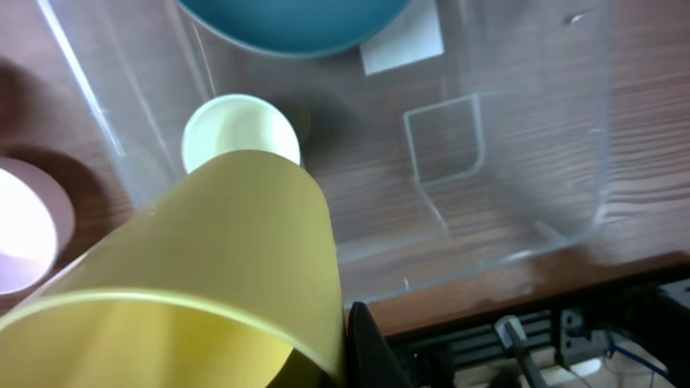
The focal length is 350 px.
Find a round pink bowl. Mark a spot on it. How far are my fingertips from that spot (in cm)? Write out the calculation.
Where the fingertips would meet: pixel (343, 318), depth ≈ 9.5 cm
Round pink bowl: pixel (27, 184), depth ≈ 27.6 cm
Ahead = object depth - fingertip depth = 27.6 - 9.5 = 18.1 cm
Right of the fingertips ≈ -25.3 cm
Down from the fingertips ≈ -4.2 cm
Total distance = sqrt(ahead^2 + right^2 + down^2) = sqrt(18.1^2 + (-25.3)^2 + (-4.2)^2) = 31.4 cm
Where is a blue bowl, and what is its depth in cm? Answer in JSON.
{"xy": [284, 27], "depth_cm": 26.7}
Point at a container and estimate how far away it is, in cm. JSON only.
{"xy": [454, 140], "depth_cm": 33.9}
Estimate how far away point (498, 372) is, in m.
0.41
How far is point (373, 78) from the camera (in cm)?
31.4
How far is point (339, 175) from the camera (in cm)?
33.8
